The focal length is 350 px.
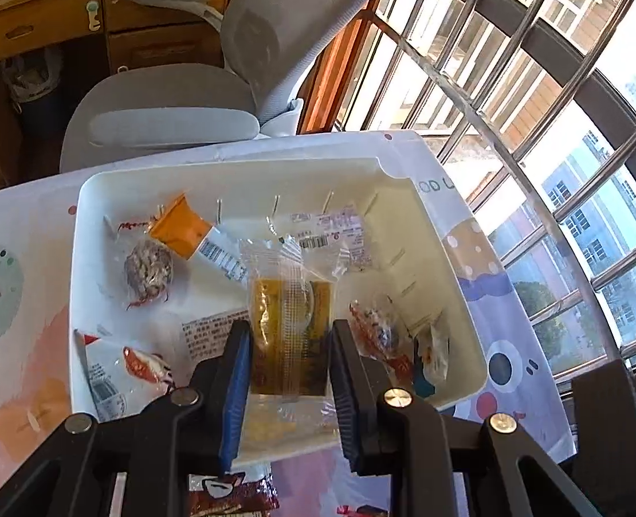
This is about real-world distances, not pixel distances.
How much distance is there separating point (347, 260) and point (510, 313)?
244 mm

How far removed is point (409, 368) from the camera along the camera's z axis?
0.309 meters

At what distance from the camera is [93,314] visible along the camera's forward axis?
9.36 inches

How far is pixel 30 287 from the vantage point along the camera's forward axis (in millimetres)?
269

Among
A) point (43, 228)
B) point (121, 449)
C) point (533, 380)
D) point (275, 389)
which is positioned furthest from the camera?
point (533, 380)

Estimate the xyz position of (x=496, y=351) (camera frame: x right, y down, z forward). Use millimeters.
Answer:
(215, 111, 376)

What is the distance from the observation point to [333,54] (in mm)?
739

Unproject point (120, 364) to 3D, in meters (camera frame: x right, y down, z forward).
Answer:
(-0.133, 0.075, 0.206)

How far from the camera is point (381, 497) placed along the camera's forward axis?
0.889 ft

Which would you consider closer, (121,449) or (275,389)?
(121,449)

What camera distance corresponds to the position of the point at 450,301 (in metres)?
0.300

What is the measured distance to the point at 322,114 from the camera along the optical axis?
0.919 metres

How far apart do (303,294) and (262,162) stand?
0.214 metres

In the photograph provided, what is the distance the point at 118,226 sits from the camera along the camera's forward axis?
30.2cm

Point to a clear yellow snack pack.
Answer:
(290, 330)

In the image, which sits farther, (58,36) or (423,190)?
(58,36)

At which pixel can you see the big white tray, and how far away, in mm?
[450, 290], 300 mm

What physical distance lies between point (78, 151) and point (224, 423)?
0.730 m

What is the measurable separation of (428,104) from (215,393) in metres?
0.689
